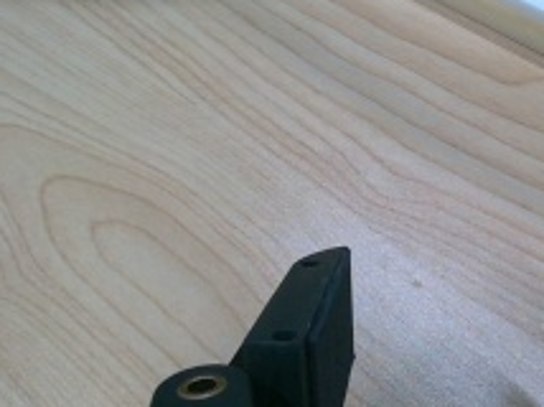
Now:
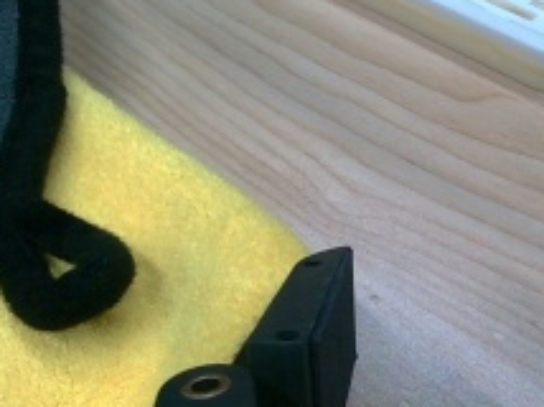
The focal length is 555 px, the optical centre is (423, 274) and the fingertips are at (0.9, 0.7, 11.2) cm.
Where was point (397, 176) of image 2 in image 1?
[440, 160]
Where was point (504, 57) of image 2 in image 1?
out of view
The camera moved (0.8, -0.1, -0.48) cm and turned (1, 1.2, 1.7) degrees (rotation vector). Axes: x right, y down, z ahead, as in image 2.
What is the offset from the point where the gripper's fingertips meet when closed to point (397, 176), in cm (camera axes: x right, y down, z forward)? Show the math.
Same point in image 1: (440, 160)
Lens distortion: small
With the camera's turn undone = (440, 160) rotated by (-1, -1.2, -1.7) degrees = (425, 170)
Disparity in x = 425 - 397 = 28 px
Pixels from centre = 425 - 423 = 2 px
Depth = (focal length * move right - pixels from centre * move ahead) / disparity = (555 * 0.8 - 2 * (-0.48)) / 28 = (444 - (-0.96)) / 28 = 444.96 / 28 = 15.9 cm
Right of the camera = (x - centre x) * depth / focal length = (397 - 423) * 15.9 / 555 = -0.7 cm
Down from the camera = (y - centre y) * depth / focal length = (176 - 274) * 15.9 / 555 = -2.8 cm
From the fingertips = (right, down, depth) - fingertips = (-0.7, -2.8, 15.9) - (0.9, 0.7, 11.2) = (-1.6, -3.5, 4.7) cm
Between the fingers? no
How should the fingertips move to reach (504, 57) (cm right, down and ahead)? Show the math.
Same point in image 1: out of view, so can't triangulate
Depth by eye: about 18.7 cm
Right of the camera = (x - centre x) * depth / focal length = (504 - 423) * 18.7 / 555 = 2.7 cm
Down from the camera = (y - centre y) * depth / focal length = (57 - 274) * 18.7 / 555 = -7.3 cm
From the fingertips = (right, down, depth) - fingertips = (2.7, -7.3, 18.7) - (0.9, 0.7, 11.2) = (1.8, -8.0, 7.5) cm
Between the fingers? no
